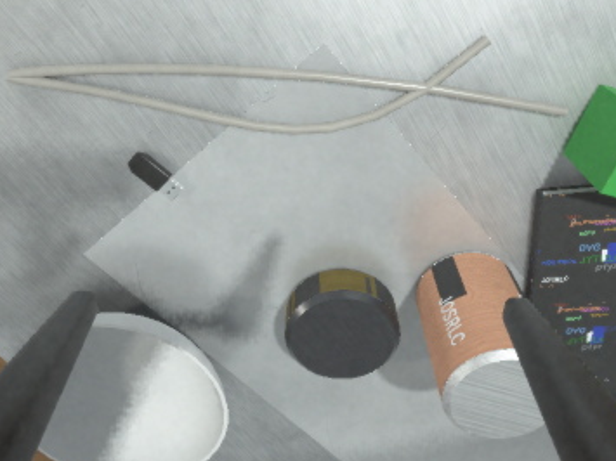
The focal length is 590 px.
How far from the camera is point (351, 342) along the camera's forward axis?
432 mm

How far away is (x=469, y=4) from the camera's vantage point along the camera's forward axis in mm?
344

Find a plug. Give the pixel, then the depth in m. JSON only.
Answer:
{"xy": [155, 175], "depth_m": 0.394}

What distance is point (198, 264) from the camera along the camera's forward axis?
17.31 inches

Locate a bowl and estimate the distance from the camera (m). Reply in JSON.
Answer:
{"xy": [137, 404], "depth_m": 0.510}

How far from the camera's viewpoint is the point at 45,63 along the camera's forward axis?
362mm

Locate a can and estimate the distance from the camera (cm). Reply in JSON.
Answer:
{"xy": [476, 345], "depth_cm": 35.0}

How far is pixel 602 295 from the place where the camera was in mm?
439

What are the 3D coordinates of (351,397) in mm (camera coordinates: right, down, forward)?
(37, 144, 510)

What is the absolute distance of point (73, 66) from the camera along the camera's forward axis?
14.07 inches

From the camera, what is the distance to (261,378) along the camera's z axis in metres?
0.500

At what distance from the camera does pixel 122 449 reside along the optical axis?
0.503 metres
